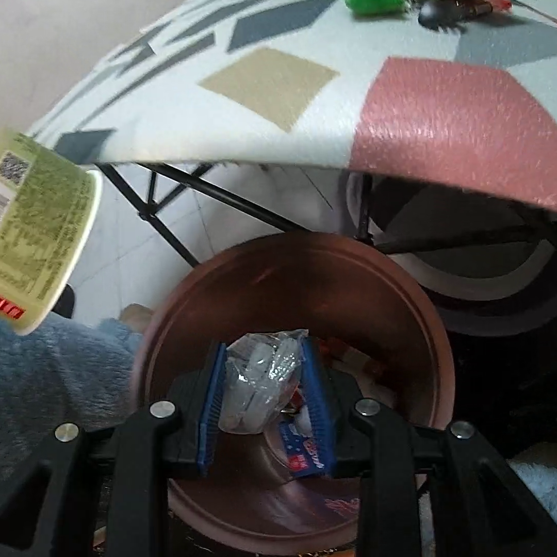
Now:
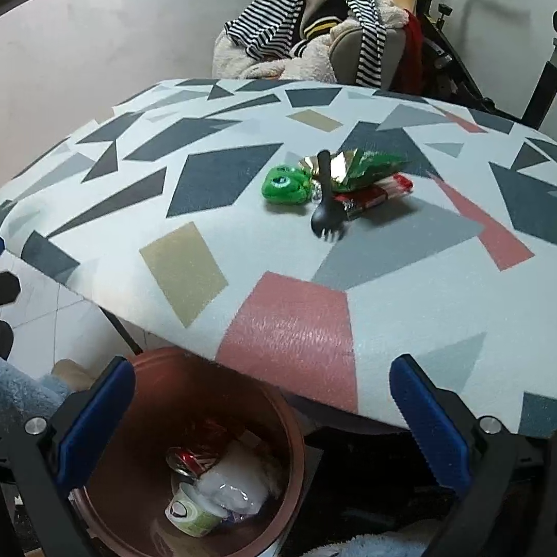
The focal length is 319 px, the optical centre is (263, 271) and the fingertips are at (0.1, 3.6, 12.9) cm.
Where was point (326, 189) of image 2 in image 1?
out of view
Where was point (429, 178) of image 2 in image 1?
[521, 6]
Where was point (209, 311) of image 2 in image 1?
[319, 104]
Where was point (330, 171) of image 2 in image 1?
out of view
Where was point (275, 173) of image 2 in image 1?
out of view
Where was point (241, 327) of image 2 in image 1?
[378, 113]
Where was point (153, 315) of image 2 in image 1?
[232, 134]
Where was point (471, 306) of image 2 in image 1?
out of view
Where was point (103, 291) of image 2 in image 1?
[152, 138]
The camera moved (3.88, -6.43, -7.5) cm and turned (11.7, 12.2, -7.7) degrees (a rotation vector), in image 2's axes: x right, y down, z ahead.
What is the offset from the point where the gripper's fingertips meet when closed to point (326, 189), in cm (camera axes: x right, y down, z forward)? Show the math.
Same point in image 1: out of view, so can't triangulate
Depth ≈ 25.0 cm
Right of the camera ≈ 5.1 cm
Down from the camera ≈ -6.7 cm
From the fingertips = (right, down, depth) − fingertips = (5.1, -6.7, 25.0) − (0.1, 3.6, 12.9) = (5.0, -10.3, 12.1) cm
Is that point where the fingertips would close? no
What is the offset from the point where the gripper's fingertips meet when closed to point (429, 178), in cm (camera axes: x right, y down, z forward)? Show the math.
Same point in image 1: (521, 6)
Lens distortion: too large to triangulate
Depth ≈ 27.9 cm
Right of the camera ≈ 16.7 cm
Down from the camera ≈ -9.4 cm
From the fingertips = (right, down, depth) − fingertips = (16.7, -9.4, 27.9) − (0.1, 3.6, 12.9) = (16.6, -13.0, 15.0) cm
Is that point where the fingertips would close? no
